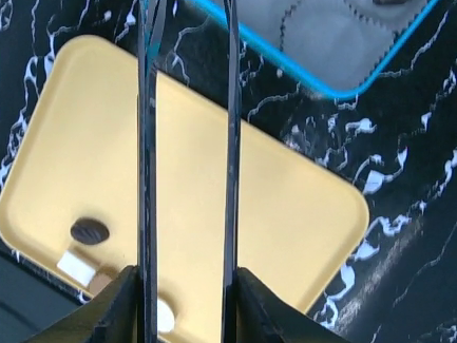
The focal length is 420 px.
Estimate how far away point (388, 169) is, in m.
0.345
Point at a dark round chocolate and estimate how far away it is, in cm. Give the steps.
Location: (89, 231)
Edge pixels: (74, 224), (106, 240)
Apparent size = √((106 - 74)² + (240 - 224)²) = 36 px
Actual size ≈ 3.4 cm
Distance from the camera = focal length × actual size / apparent size = 420 × 3.4 / 36 = 39.7 cm
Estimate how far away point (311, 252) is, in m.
0.372
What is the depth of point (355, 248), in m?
0.367
